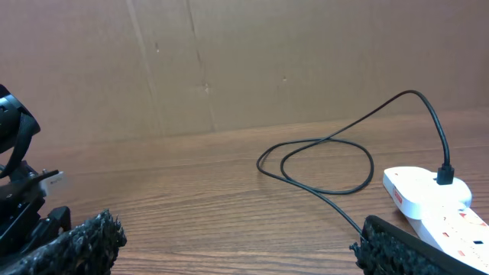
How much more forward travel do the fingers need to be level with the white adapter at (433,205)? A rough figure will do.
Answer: About 14 centimetres.
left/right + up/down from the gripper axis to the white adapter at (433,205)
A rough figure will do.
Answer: Right: 21 centimetres, then down: 11 centimetres.
